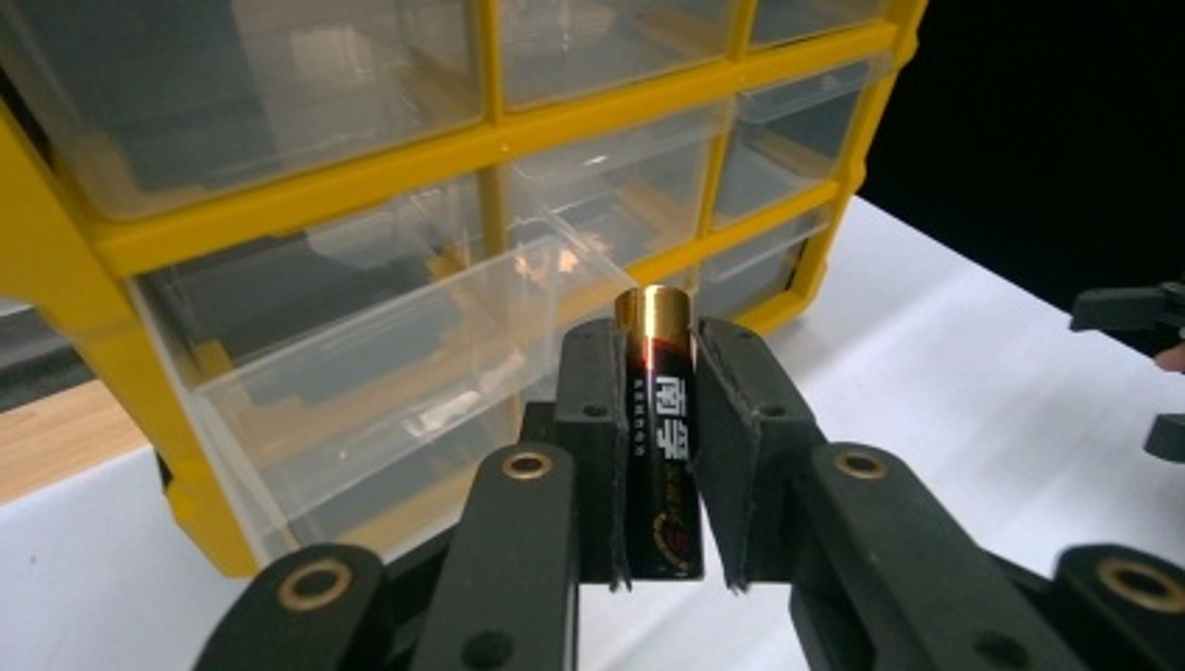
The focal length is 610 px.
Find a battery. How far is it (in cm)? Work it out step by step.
Pixel: (652, 308)
Opposite edges: (650, 286), (665, 576)
Size in pixels = √((665 - 650)² + (576 - 286)²) = 290 px
Physical size ≈ 4.3 cm
Distance = focal length · physical size / size in pixels = 610 · 4.3 / 290 = 9.0 cm
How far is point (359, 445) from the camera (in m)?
0.191
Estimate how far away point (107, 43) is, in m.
0.138
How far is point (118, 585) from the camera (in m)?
0.298
